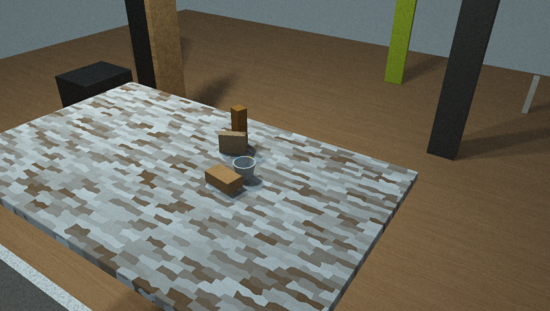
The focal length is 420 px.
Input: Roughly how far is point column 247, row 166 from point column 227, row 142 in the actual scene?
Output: 12.2cm.
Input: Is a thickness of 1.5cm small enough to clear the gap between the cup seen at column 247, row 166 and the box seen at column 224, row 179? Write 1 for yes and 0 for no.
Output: 0
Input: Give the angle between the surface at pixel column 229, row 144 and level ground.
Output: 90 deg.
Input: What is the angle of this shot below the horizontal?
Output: 32 deg.
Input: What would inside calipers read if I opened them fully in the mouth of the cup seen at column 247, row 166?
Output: 5.7cm.
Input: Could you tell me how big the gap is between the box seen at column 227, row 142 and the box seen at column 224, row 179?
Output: 11.2cm.
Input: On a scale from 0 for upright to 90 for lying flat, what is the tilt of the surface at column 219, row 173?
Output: 90 deg.
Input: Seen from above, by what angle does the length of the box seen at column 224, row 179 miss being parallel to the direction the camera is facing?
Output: 48 deg.
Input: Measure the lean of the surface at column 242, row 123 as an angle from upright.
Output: 0 deg.
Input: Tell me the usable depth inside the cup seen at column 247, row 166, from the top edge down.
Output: 4.1cm.
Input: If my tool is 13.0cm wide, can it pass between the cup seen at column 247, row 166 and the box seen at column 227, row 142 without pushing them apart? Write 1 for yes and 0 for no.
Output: 0
